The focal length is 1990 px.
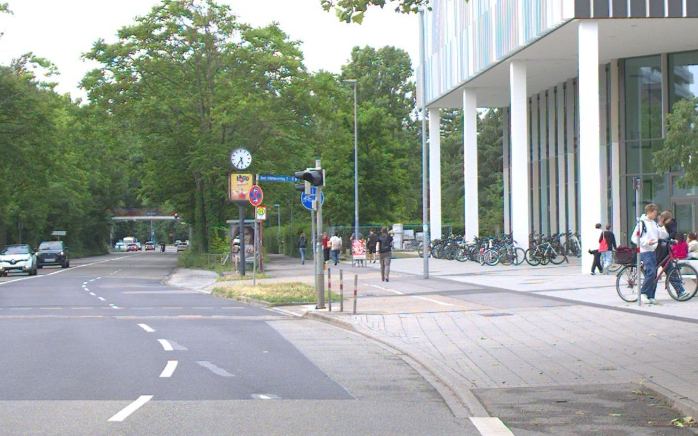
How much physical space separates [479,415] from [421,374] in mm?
5326

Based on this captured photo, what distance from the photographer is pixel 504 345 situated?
27476 millimetres

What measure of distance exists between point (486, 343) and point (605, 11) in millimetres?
36700

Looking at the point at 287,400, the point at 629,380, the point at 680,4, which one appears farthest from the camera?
the point at 680,4

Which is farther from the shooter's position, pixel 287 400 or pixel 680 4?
pixel 680 4

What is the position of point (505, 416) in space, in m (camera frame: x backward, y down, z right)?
(-17.12, 1.70, 1.35)

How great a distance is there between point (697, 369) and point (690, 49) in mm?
56310

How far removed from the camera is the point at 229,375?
2224cm

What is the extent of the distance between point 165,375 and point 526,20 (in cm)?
5449

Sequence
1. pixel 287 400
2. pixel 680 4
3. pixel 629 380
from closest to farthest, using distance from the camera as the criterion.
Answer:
pixel 287 400
pixel 629 380
pixel 680 4

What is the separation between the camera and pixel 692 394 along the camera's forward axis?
1827 cm

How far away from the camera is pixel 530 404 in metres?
17.9

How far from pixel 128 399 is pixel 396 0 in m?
4.72

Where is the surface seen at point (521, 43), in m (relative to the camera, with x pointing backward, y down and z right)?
(-76.08, -6.61, 6.59)

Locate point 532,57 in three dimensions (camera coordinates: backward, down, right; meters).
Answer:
(-77.81, -6.26, 7.18)

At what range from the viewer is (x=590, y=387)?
64.2 feet

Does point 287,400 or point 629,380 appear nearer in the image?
point 287,400

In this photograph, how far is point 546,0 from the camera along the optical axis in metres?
70.4

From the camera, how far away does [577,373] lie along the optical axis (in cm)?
2129

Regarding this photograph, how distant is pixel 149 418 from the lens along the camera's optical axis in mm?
16533

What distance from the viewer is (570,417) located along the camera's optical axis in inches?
662

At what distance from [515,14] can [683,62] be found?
6.83 m
